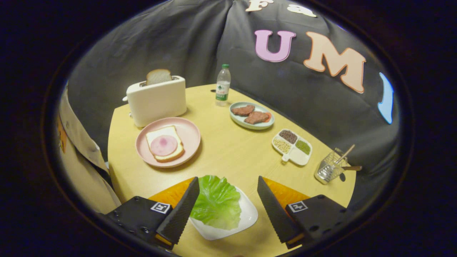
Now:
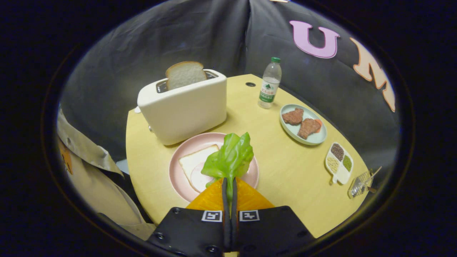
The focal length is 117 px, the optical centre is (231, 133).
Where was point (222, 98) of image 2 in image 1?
[182, 94]
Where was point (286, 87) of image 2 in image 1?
[247, 92]
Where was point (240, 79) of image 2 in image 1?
[207, 87]
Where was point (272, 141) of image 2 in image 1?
[220, 127]
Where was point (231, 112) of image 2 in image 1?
[191, 108]
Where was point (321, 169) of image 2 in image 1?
[268, 149]
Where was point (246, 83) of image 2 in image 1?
[211, 90]
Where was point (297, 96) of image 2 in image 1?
[255, 98]
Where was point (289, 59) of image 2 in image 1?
[249, 68]
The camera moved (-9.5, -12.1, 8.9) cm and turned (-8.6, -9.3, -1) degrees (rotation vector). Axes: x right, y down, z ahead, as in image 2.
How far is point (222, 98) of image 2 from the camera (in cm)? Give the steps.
Match in image 1: (182, 94)
Lens distortion: too large to triangulate
Depth by eye ≈ 28.7 cm
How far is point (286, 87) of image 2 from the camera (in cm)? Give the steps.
Match in image 1: (247, 92)
Lens distortion: too large to triangulate
Depth by eye ≈ 62.1 cm
